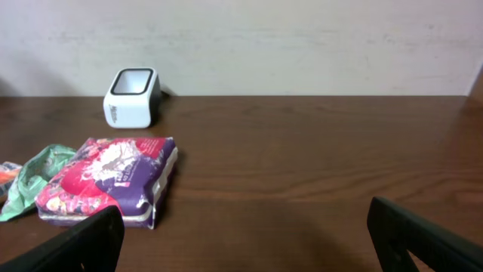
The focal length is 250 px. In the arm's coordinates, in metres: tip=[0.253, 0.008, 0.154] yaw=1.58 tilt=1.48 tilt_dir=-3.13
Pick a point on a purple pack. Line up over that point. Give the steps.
Purple pack: pixel (113, 177)
Where the gripper would land: below the picture
Offset right in the picture: about -0.142 m
Offset up in the picture: about 0.144 m
Picture right, in the arm's axes = (cos(yaw), sin(yaw)) = (cos(1.58), sin(1.58)) = (-0.009, 1.000)
Picture up, in the arm's axes = (-sin(yaw), cos(yaw)) = (-1.000, -0.009)
Move = offset right * picture right + offset up * picture up = -0.142 * (-0.009, 1.000) + 0.144 * (-1.000, -0.009) = (-0.143, -0.143) m
Target = tip + move = (0.253, 0.008) + (-0.143, -0.143) = (0.110, -0.135) m
Length of the move = sqrt((-0.143)^2 + (-0.143)^2) = 0.202 m
Lined up before the move (within 0.02 m)? 0.202 >= 0.02, so no
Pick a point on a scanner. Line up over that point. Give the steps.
Scanner: pixel (133, 96)
Where the gripper would land: below the picture
Offset right in the picture: about -0.201 m
Offset up in the picture: about 0.360 m
Picture right, in the arm's axes = (cos(yaw), sin(yaw)) = (cos(1.58), sin(1.58)) = (-0.009, 1.000)
Picture up, in the arm's axes = (-sin(yaw), cos(yaw)) = (-1.000, -0.009)
Move = offset right * picture right + offset up * picture up = -0.201 * (-0.009, 1.000) + 0.360 * (-1.000, -0.009) = (-0.358, -0.204) m
Target = tip + move = (0.253, 0.008) + (-0.358, -0.204) = (-0.105, -0.196) m
Length of the move = sqrt((-0.358)^2 + (-0.204)^2) = 0.412 m
Lined up before the move (within 0.02 m)? 0.412 >= 0.02, so no
